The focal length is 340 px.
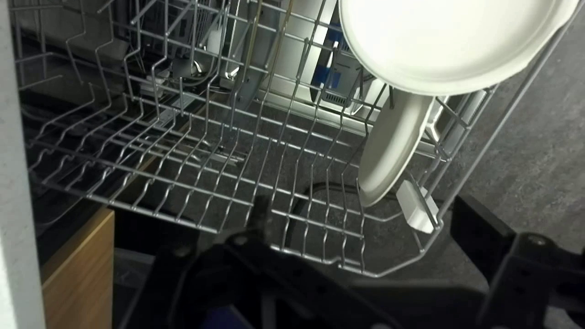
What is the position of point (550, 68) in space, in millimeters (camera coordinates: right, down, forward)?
(719, -272, 941)

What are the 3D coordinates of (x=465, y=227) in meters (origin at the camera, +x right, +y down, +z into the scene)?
(0.076, 0.027, 0.148)

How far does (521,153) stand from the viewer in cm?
105.6

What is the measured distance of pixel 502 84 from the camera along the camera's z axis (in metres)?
0.97

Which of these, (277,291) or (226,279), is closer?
(277,291)

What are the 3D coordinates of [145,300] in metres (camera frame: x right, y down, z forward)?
(-0.039, 0.035, 0.088)

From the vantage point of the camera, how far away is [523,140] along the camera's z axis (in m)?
1.04

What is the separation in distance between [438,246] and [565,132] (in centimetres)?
53.5

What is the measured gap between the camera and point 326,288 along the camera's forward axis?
0.09 metres

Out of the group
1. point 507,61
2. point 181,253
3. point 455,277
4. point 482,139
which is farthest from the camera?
point 455,277

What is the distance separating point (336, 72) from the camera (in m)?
0.76

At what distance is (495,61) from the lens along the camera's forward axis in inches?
10.61

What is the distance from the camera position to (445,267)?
4.143 feet

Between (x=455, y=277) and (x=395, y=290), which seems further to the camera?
(x=455, y=277)

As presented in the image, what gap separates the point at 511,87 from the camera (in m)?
0.97

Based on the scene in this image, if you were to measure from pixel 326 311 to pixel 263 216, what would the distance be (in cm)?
6.1

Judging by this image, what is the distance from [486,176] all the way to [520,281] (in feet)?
3.81

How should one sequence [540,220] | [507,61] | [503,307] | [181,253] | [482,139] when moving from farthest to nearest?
[540,220], [482,139], [507,61], [181,253], [503,307]

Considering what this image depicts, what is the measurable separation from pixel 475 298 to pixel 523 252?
1.19 inches

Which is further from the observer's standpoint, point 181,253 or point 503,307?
point 181,253

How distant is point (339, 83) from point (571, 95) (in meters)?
0.72

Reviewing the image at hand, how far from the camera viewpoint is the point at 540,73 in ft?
3.12

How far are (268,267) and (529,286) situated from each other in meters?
0.07
